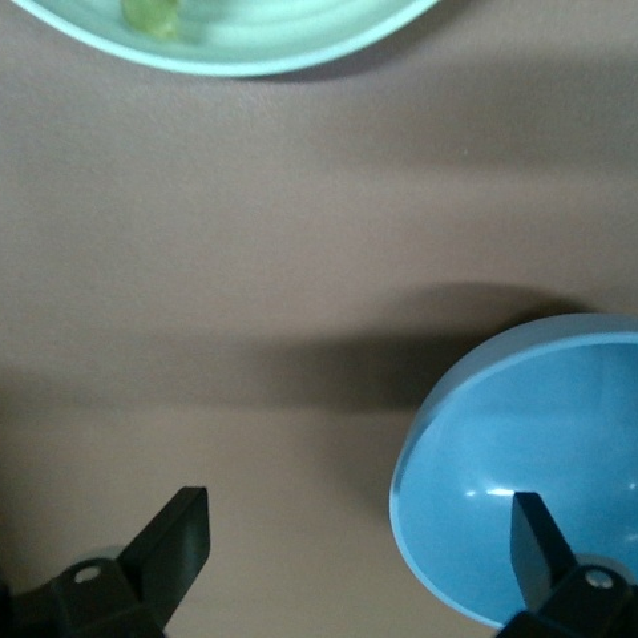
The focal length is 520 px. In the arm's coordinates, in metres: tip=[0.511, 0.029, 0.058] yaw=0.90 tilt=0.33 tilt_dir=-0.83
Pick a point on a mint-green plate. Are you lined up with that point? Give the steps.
Mint-green plate: at (237, 39)
Going straight down, the gripper lands at: (377, 406)
Gap right in the picture ≈ -0.037 m
Gap up in the picture ≈ 0.139 m
Picture right, in the arm's axes = (cos(yaw), sin(yaw)) = (cos(0.90), sin(0.90)) = (0.622, 0.783)
Picture up, in the arm's axes = (-sin(yaw), cos(yaw)) = (-0.783, 0.622)
Move = gap right * picture right + gap up * picture up = -0.037 * (0.622, 0.783) + 0.139 * (-0.783, 0.622) = (-0.132, 0.057) m
New position = tip + move = (0.511, 0.029) + (-0.132, 0.057) = (0.379, 0.086) m
Distance to move = sqrt((-0.132)^2 + 0.057^2) = 0.144 m
Lined up (within 0.02 m)? 0.144 >= 0.02, so no
